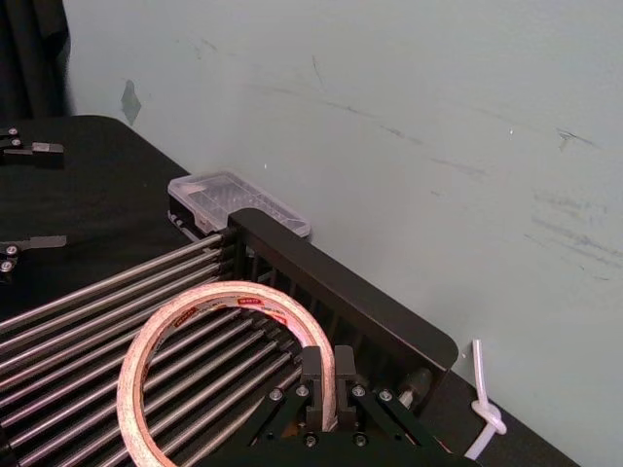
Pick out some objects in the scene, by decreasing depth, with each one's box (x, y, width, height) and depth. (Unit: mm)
black curtain: [0, 0, 69, 124]; 714 mm
clear plastic box: [168, 171, 143, 66]; 428 mm

